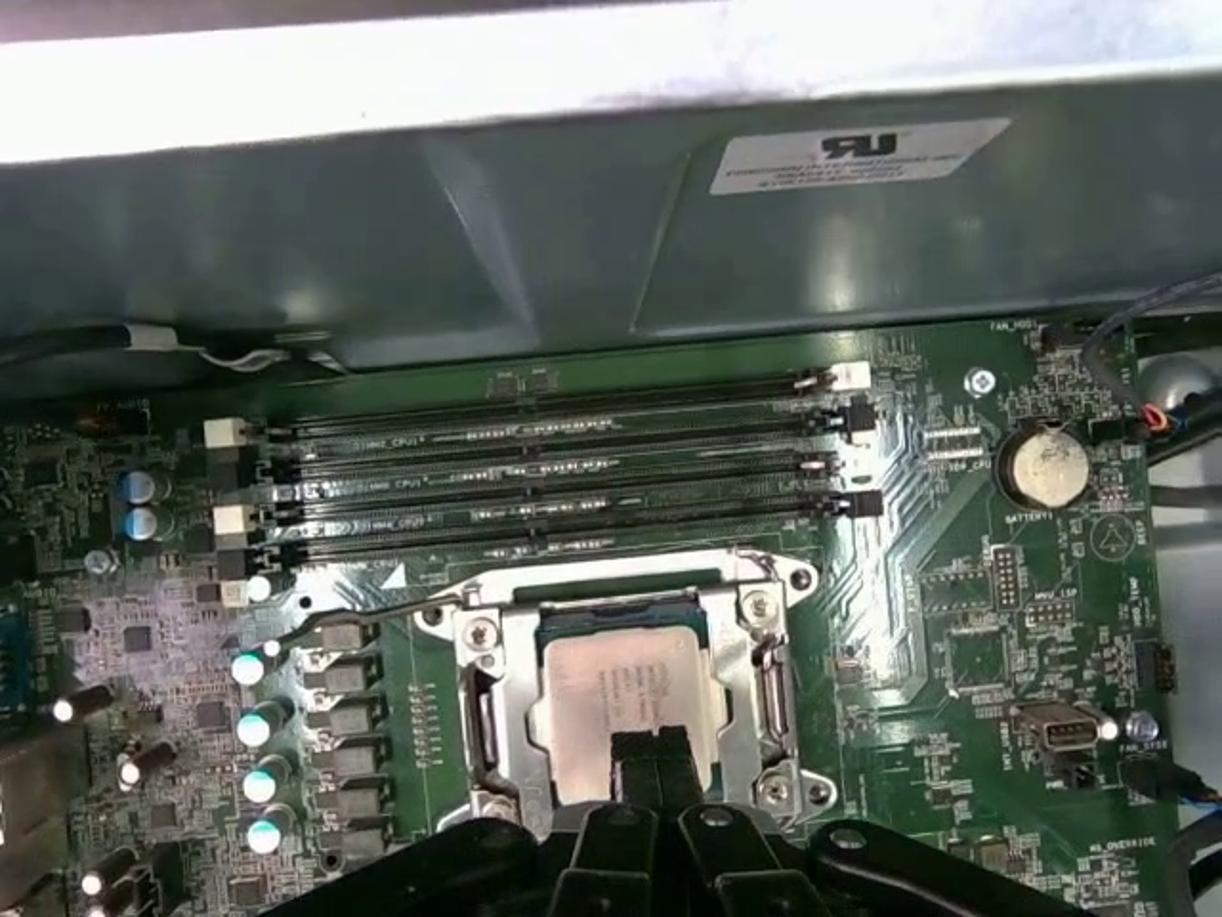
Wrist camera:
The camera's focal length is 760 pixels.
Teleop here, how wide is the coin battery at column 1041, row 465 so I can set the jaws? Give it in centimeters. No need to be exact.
2 centimeters.
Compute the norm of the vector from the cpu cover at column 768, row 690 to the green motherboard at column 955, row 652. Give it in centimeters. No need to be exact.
5 centimeters.
